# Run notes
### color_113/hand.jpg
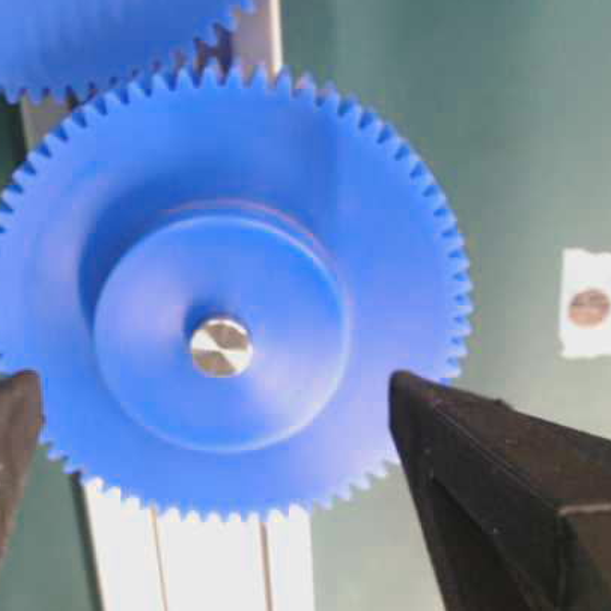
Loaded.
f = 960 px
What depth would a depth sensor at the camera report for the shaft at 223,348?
184 mm
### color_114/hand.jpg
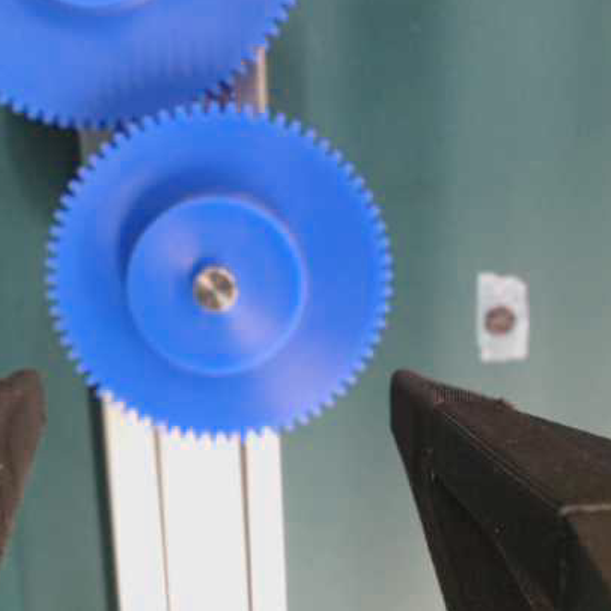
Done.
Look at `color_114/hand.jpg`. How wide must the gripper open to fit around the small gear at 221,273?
100 mm
